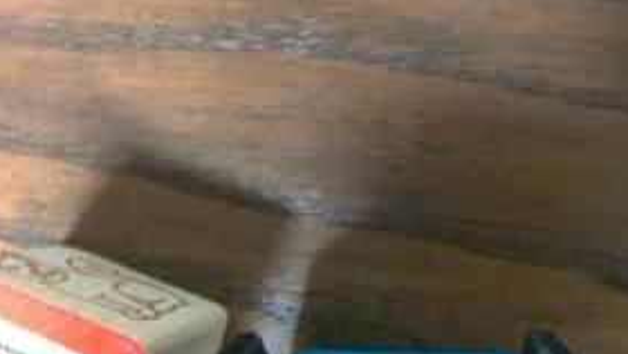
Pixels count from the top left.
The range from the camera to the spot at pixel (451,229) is 108 millimetres.
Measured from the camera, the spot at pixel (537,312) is 105 millimetres away.
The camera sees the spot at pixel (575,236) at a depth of 104 millimetres.
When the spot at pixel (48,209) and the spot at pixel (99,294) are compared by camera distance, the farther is the spot at pixel (48,209).
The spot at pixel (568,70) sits 105 millimetres from the camera.
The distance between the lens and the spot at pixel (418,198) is 109 millimetres.
